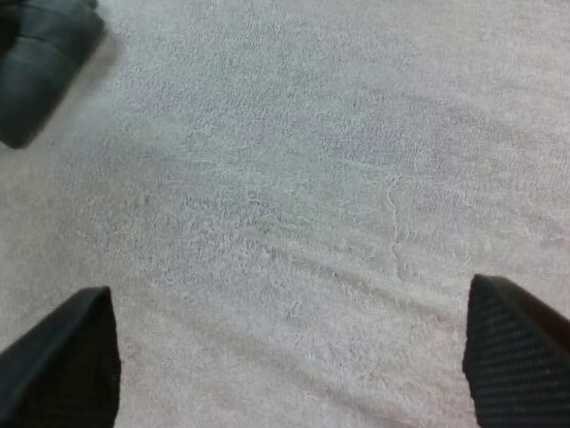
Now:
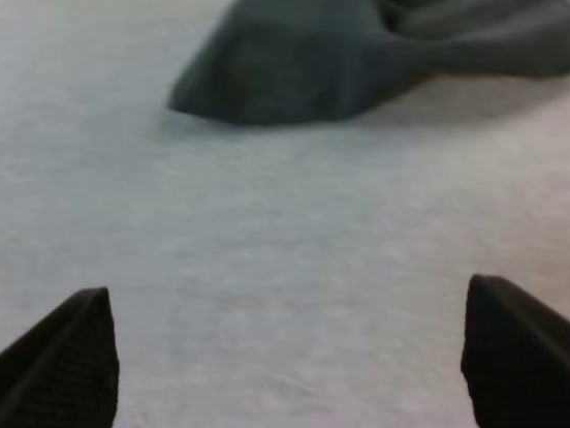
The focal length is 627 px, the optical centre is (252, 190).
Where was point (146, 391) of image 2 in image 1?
[390, 177]
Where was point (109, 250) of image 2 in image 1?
[384, 55]
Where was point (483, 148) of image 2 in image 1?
out of view
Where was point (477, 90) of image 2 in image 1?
out of view
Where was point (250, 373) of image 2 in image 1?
[496, 192]
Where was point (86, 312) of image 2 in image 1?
on the gripper
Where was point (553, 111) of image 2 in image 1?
out of view
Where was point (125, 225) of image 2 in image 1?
[405, 38]
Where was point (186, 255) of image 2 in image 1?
[459, 80]
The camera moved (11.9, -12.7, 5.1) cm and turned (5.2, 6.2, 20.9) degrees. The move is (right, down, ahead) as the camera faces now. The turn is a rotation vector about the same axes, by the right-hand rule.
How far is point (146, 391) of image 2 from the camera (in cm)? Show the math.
In image 1: (390, 177)
Lens distortion: small
Corrected for the turn = (390, 177) rotated by (-5.2, -6.2, -20.9) degrees = (318, 197)
Parallax in y = 197 - 391 = -194 px
Pixels from centre = 197 - 190 = 7 px
Depth = (focal length * move down - pixels from centre * move ahead) / parallax = (627 * (-12.7) - 7 * 5.1) / (-194) = (-7962.9 - 35.7) / (-194) = -7998.6 / (-194) = 41.2 cm
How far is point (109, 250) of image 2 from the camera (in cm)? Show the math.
In image 1: (384, 55)
Lens distortion: small
Corrected for the turn = (384, 55) rotated by (-5.2, -6.2, -20.9) degrees = (269, 89)
Parallax in y = 89 - 250 = -161 px
Pixels from centre = 89 - 190 = -101 px
Depth = (focal length * move down - pixels from centre * move ahead) / parallax = (627 * (-12.7) - (-101) * 5.1) / (-161) = (-7962.9 - (-515.1)) / (-161) = -7447.8 / (-161) = 46.3 cm
